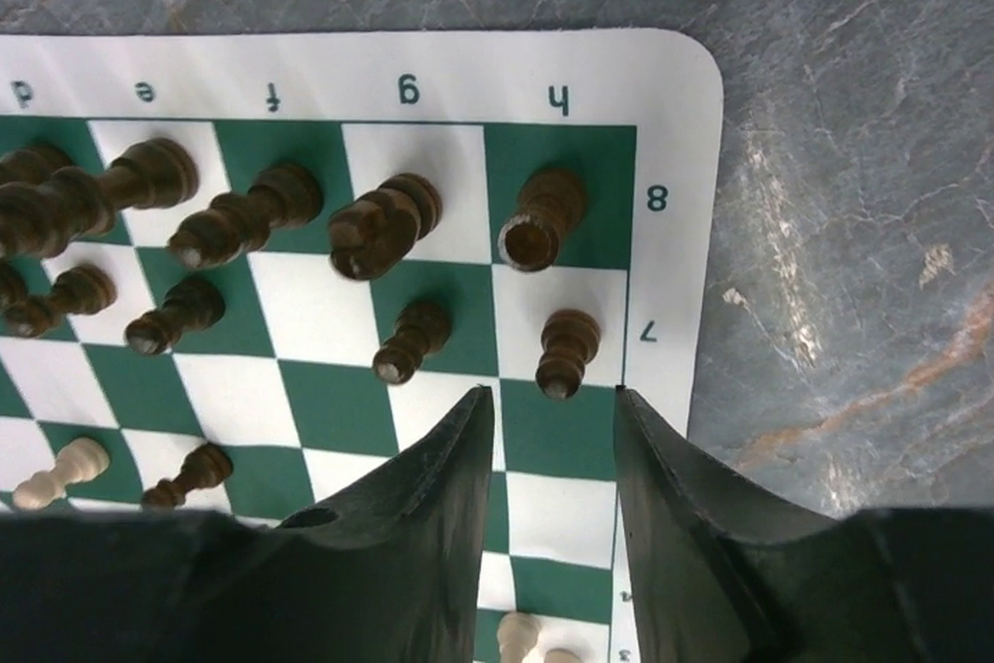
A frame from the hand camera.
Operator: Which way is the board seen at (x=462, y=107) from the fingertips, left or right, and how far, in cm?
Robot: left 2.1 cm
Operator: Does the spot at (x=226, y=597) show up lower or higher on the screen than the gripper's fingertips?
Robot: lower
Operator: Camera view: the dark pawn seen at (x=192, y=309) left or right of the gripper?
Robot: left
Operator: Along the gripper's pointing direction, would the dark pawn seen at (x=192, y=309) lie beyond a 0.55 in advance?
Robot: yes
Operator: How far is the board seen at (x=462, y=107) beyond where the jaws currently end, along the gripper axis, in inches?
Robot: 2.0 in
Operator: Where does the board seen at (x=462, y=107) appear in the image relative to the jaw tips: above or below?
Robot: above
